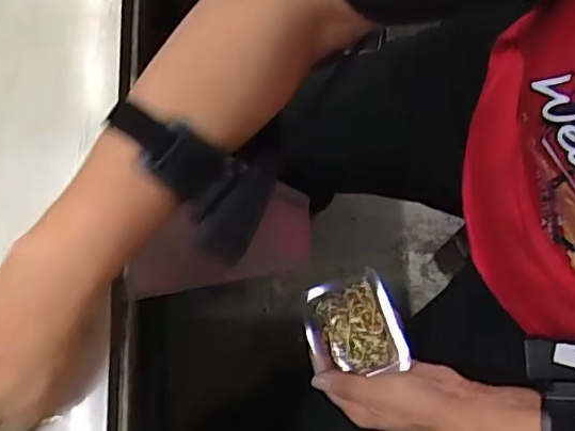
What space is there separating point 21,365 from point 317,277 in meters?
0.831

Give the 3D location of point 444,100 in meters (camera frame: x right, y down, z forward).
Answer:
(0.129, -0.095, 0.518)

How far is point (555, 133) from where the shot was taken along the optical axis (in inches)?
13.17

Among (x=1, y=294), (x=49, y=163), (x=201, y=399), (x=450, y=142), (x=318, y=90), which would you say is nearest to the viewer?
(x=1, y=294)

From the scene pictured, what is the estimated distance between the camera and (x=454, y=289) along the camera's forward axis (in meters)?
0.667

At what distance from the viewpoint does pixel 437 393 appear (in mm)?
483

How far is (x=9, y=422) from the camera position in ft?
1.177

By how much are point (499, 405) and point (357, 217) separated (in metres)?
0.665

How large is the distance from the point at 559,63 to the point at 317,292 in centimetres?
30.6

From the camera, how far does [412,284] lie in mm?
1148

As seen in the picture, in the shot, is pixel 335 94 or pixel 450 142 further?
pixel 450 142

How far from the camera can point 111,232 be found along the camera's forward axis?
340mm

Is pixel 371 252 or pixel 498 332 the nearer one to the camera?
pixel 498 332

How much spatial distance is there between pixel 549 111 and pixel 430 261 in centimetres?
84.6

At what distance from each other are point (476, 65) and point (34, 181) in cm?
33.8

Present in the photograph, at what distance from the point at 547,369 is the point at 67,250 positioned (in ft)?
1.149

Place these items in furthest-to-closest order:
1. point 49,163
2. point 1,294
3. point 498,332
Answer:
point 498,332 → point 49,163 → point 1,294

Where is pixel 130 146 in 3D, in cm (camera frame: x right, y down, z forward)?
(-8.3, -3.6, 34.1)

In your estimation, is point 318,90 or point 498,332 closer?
point 318,90

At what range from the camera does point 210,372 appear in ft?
3.539

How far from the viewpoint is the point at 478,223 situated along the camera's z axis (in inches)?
21.52

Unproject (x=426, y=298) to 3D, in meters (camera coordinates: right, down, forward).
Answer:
(0.249, 0.148, 1.127)

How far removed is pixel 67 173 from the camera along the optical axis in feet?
1.386
